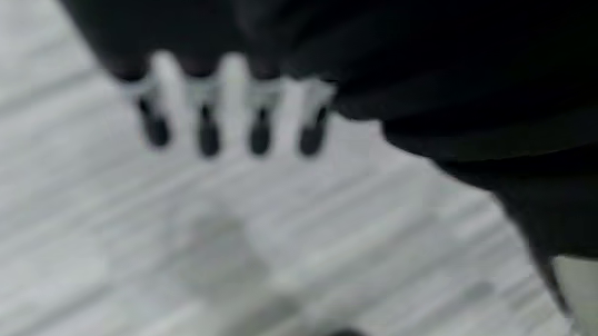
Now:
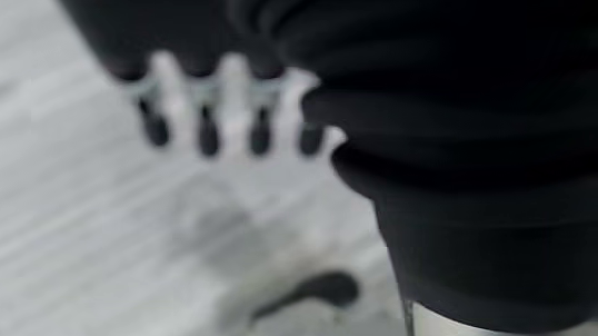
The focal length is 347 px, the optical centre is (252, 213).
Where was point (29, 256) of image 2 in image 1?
[140, 217]
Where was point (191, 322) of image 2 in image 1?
[293, 284]
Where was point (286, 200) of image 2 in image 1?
[381, 173]
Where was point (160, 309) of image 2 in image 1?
[263, 272]
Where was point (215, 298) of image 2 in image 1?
[315, 264]
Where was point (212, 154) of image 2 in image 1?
on the gripper
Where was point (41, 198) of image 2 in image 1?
[149, 164]
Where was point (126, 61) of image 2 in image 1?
on the gripper
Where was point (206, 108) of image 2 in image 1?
on the gripper
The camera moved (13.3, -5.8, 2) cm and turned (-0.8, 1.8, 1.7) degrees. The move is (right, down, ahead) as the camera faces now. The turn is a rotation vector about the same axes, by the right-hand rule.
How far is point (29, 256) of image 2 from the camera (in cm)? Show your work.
Same point in image 1: (140, 217)
Lens distortion: small
Without the rotation = (140, 217) rotated by (0.8, -1.8, -1.7) degrees = (128, 216)
Shift in x = 128 - 29 = 99 px
Pixels from centre = 128 - 252 = -124 px
Depth = (focal length * move right - pixels from centre * move ahead) / shift = (347 * 13.3 - (-124) * 2) / 99 = (4615.1 - (-248)) / 99 = 4863.1 / 99 = 49.1 cm
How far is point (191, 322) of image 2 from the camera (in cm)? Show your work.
Same point in image 1: (293, 284)
Lens distortion: small
Without the rotation = (293, 284) rotated by (0.8, -1.8, -1.7) degrees = (284, 278)
Shift in x = 284 - 191 = 93 px
Pixels from centre = 284 - 252 = 32 px
Depth = (focal length * move right - pixels from centre * move ahead) / shift = (347 * 13.3 - 32 * 2) / 93 = (4615.1 - 64) / 93 = 4551.1 / 93 = 48.9 cm
